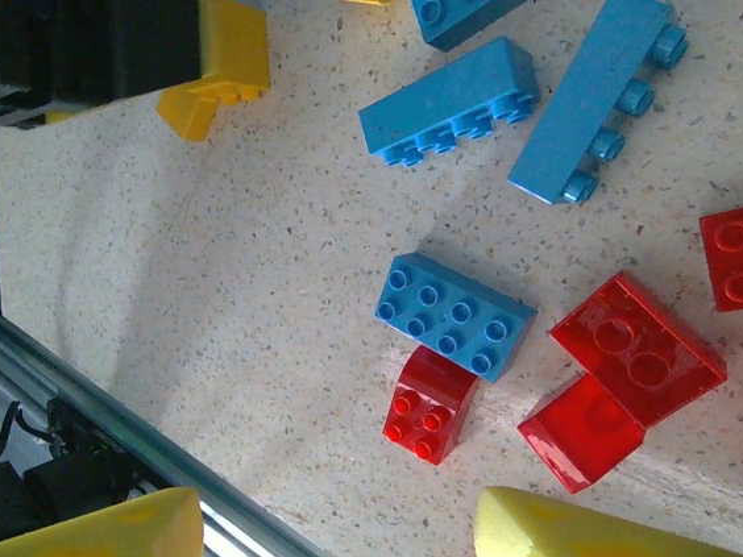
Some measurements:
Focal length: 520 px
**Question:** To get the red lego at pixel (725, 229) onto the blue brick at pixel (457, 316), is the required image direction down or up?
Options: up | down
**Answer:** down

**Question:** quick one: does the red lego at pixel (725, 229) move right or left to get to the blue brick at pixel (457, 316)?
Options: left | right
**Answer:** left

